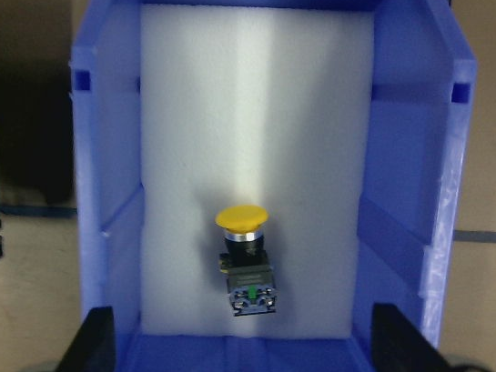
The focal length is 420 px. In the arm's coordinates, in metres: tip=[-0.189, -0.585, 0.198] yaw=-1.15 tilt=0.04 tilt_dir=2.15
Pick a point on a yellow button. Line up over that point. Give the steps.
Yellow button: at (240, 219)
Going straight down, the gripper lands at: (234, 213)
Error right in the picture: about 0.005 m
Error up in the picture: about -0.003 m
Picture right, in the arm's axes = (cos(yaw), sin(yaw)) = (cos(-1.15), sin(-1.15)) = (0.408, -0.913)
Picture up, in the arm's axes = (-sin(yaw), cos(yaw)) = (0.913, 0.408)
Move = error right * picture right + error up * picture up = 0.005 * (0.408, -0.913) + (-0.003) * (0.913, 0.408) = (-0.001, -0.006) m
New position = tip + move = (-0.189, -0.585) + (-0.001, -0.006) = (-0.190, -0.591) m
Length of the move = sqrt((-0.001)^2 + (-0.006)^2) = 0.006 m
Lined up to begin with (within 0.02 m)? 0.006 < 0.02, so yes
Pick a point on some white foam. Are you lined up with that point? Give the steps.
White foam: at (257, 94)
Going straight down, the gripper lands at: (234, 213)
Error right in the picture: about 0.020 m
Error up in the picture: about 0.095 m
Picture right, in the arm's axes = (cos(yaw), sin(yaw)) = (cos(-1.15), sin(-1.15)) = (0.408, -0.913)
Picture up, in the arm's axes = (-sin(yaw), cos(yaw)) = (0.913, 0.408)
Move = error right * picture right + error up * picture up = 0.020 * (0.408, -0.913) + 0.095 * (0.913, 0.408) = (0.095, 0.020) m
New position = tip + move = (-0.189, -0.585) + (0.095, 0.020) = (-0.094, -0.565) m
Length of the move = sqrt(0.095^2 + 0.020^2) = 0.097 m
Lined up (within 0.02 m)? 0.097 >= 0.02, so no
